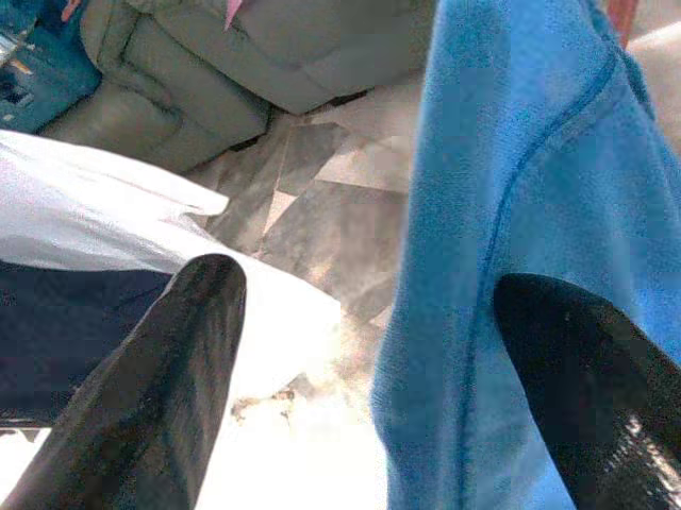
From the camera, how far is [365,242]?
959 millimetres

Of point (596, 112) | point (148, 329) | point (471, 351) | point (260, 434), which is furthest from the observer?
point (260, 434)

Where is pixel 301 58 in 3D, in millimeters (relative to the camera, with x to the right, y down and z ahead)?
(-89, -422, 924)

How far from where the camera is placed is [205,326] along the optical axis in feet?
0.242

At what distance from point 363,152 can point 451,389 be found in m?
0.993

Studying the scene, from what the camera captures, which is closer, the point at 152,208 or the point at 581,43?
the point at 581,43

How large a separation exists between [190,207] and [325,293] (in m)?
0.369

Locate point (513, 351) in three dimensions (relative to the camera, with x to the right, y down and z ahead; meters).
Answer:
(0.037, 0.021, 0.092)

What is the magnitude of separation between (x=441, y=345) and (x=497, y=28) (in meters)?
0.067

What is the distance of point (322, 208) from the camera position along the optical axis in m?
1.061

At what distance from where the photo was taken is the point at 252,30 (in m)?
0.845

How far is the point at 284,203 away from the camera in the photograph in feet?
3.757

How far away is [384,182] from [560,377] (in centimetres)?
92.3

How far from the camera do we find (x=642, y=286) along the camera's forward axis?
0.403 ft

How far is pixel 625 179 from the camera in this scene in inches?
4.72

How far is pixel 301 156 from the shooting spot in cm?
116.3

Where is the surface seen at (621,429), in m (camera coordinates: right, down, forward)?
(0.040, 0.025, 0.062)

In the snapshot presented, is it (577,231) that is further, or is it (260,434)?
(260,434)

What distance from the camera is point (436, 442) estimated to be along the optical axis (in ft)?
0.279

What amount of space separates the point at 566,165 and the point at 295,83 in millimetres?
1007

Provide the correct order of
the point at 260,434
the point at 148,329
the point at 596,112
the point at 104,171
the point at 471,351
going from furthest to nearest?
1. the point at 260,434
2. the point at 104,171
3. the point at 596,112
4. the point at 471,351
5. the point at 148,329

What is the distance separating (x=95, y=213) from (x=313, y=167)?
0.592 metres
